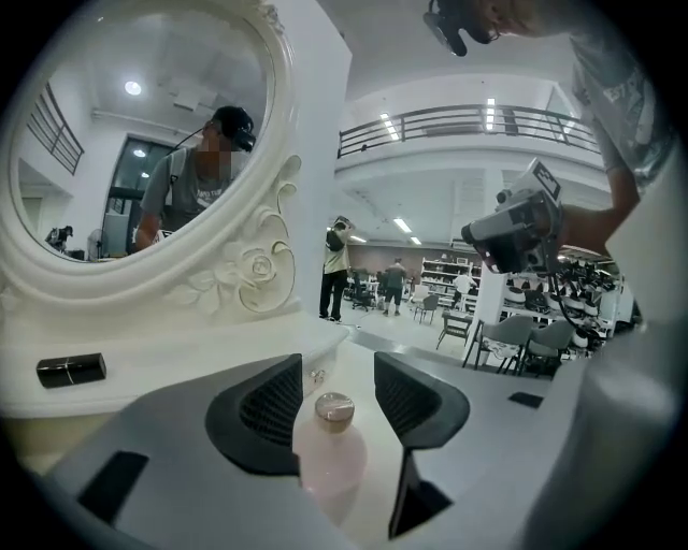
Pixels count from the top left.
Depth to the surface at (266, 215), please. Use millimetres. 249 mm
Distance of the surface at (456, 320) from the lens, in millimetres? 2351 mm
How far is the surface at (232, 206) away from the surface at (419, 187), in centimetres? 307.0 cm
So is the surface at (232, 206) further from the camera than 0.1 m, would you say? yes
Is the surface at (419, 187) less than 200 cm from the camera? no
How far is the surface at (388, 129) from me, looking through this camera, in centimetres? 218.0 cm
